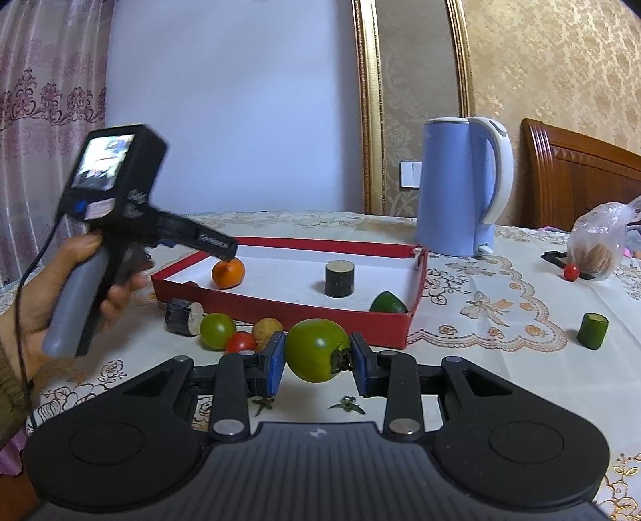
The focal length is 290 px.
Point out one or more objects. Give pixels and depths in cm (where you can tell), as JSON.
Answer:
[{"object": "small green tomato", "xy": [217, 331], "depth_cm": 25.0}, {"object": "red cherry tomato", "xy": [240, 343]}, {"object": "worktop", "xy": [501, 361], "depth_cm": 21.3}, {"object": "tan round fruit", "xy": [267, 330]}, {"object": "short green cylinder", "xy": [593, 331]}]

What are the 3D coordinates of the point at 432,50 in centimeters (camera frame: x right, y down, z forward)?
(41.4, -77.0, 80.0)

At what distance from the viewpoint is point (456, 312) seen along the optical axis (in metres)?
0.297

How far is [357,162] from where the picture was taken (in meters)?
1.067

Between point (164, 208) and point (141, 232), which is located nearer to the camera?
point (141, 232)

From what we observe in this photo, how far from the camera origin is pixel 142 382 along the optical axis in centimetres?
7.2

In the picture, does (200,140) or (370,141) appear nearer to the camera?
(370,141)

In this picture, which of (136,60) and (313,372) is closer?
(313,372)

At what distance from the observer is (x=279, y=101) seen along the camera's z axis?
3.348 ft

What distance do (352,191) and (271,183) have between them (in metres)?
0.315

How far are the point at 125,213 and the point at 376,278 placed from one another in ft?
0.996

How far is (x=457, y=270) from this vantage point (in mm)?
401

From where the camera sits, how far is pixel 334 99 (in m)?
0.995

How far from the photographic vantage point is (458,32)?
0.743 metres

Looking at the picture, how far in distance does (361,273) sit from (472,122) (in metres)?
0.300

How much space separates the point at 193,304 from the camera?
28.2 cm

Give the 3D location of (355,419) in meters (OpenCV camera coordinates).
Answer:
(0.026, 0.099, 0.179)

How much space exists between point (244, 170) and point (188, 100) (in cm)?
42.1
